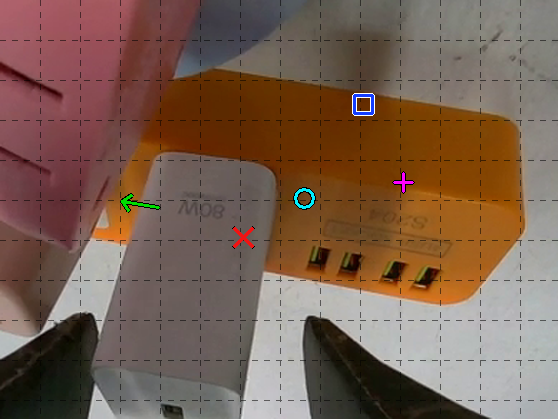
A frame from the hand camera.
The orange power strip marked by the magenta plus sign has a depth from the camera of five inches.
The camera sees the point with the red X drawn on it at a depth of five inches.
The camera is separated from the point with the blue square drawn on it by six inches.
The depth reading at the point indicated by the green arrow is six inches.
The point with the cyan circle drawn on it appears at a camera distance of six inches.
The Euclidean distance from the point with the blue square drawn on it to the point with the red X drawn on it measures two inches.
